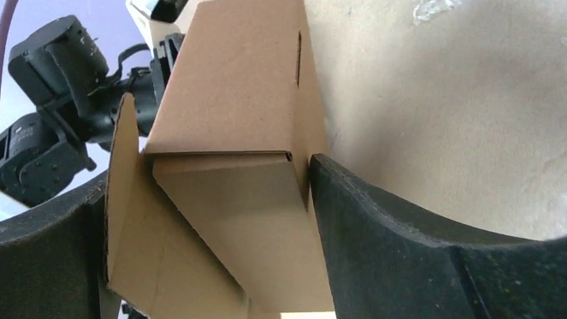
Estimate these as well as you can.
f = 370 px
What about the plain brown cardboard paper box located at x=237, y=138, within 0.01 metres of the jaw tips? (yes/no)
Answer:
no
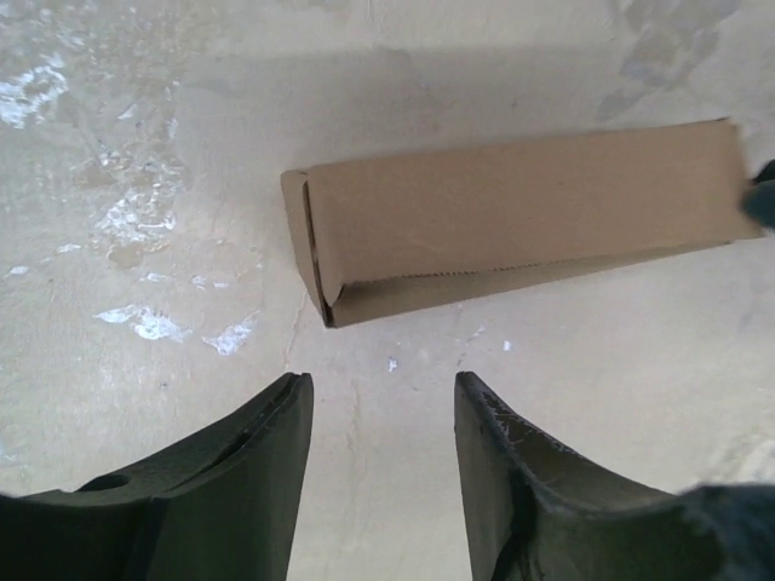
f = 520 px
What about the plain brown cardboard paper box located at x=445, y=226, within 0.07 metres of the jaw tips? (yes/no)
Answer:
yes
